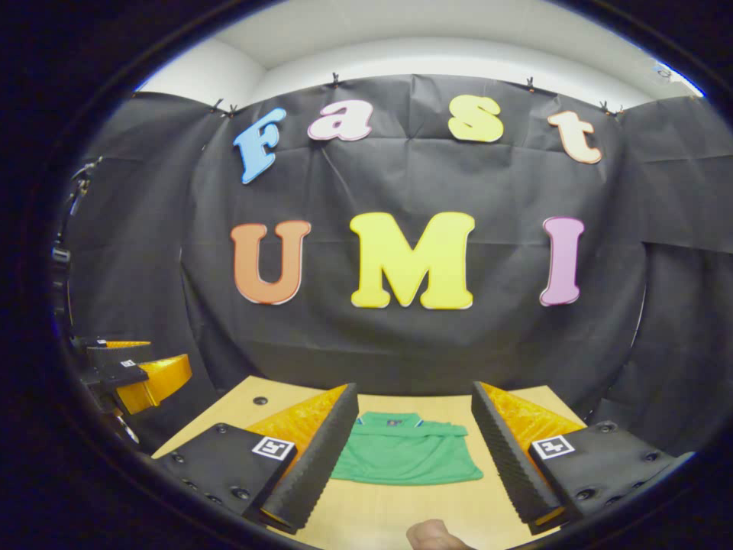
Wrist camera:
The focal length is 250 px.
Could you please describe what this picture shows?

A fisheye view shows two gripper jaws over a light tabletop with a folded green garment, in front of a black backdrop bearing large colourful letters.

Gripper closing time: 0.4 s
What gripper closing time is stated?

0.4 s

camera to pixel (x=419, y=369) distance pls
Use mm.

693 mm

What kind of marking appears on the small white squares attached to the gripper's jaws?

Black fiducial-style marker patterns

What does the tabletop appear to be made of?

Light-coloured wood or wood laminate

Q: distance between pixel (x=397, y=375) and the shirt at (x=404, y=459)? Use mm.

325 mm

